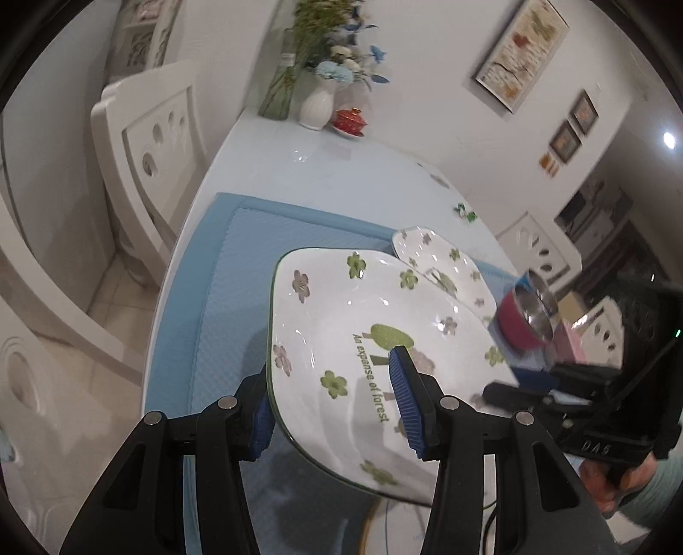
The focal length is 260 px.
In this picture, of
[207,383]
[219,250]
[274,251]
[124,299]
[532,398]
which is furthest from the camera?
[124,299]

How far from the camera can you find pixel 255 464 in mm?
149

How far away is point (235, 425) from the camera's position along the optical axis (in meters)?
0.070

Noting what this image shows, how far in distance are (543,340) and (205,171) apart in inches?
30.30

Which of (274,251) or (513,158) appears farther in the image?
(513,158)

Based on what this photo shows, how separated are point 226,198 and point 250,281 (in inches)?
5.62

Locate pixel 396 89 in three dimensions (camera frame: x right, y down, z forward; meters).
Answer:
(0.196, -0.666, 0.696)

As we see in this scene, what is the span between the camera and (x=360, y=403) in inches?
5.07

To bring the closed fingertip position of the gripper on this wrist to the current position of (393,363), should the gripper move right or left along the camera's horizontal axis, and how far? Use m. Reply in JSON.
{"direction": "right", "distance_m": 0.024}

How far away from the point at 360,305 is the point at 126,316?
42.69 inches

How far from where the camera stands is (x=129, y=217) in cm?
24.2

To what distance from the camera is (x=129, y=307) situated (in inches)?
32.72

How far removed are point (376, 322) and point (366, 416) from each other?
0.229ft

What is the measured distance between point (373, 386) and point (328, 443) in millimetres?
53

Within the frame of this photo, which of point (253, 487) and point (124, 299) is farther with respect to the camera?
point (124, 299)

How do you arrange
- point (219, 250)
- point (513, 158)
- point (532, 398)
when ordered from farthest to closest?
point (513, 158), point (219, 250), point (532, 398)

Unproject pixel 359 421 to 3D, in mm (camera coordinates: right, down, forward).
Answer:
(10, 69, 121)

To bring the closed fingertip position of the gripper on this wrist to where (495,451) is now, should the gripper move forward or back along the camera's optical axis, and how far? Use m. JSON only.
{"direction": "back", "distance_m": 0.068}

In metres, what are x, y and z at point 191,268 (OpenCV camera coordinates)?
(-0.146, -0.016, 0.229)

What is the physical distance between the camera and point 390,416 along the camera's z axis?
0.130 meters

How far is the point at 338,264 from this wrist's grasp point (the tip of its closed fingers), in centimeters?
6.7

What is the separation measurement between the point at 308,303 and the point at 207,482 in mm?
113

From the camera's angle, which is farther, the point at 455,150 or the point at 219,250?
the point at 455,150

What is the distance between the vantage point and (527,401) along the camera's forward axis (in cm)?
13.1

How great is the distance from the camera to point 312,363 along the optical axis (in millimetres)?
130

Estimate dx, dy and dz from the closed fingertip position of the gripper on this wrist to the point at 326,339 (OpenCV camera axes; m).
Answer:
(-0.007, -0.004, 0.018)

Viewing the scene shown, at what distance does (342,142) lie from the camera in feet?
2.255
